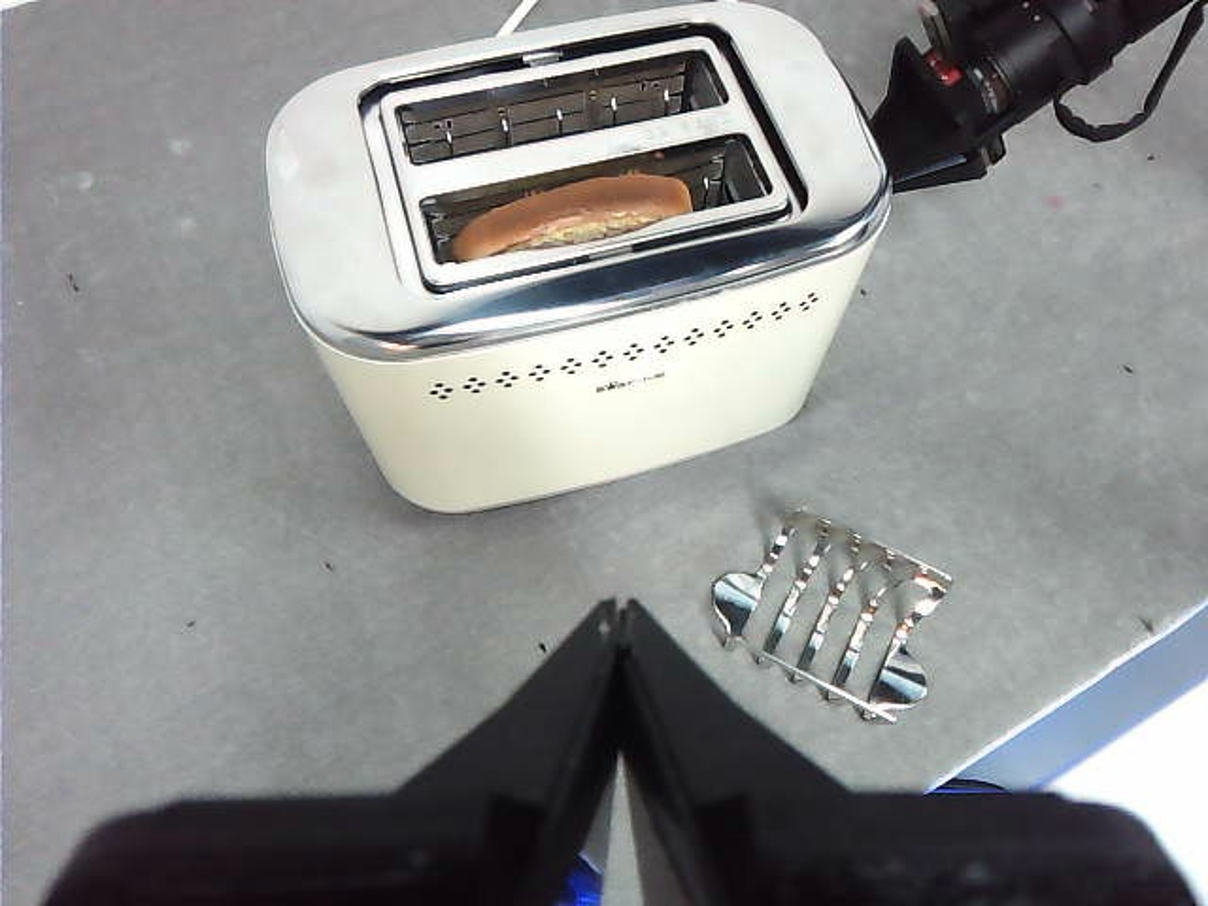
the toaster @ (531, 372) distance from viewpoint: 34.1 centimetres
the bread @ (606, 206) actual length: 9.4 centimetres
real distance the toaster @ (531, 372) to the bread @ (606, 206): 7.1 centimetres
